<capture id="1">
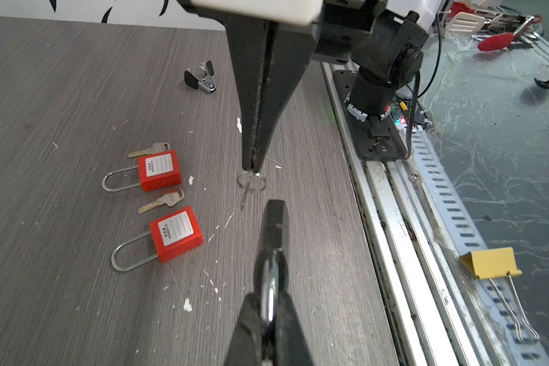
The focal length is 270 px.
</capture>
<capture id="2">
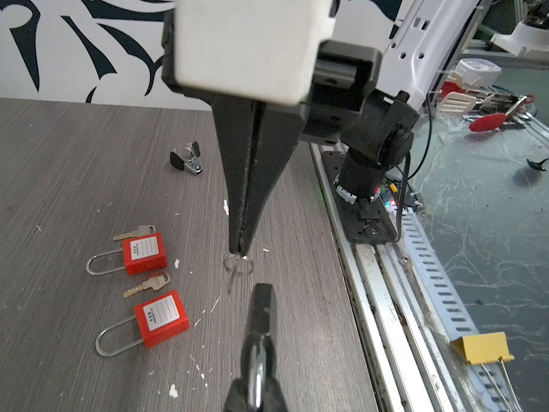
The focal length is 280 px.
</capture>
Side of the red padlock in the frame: left.
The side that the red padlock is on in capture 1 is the left.
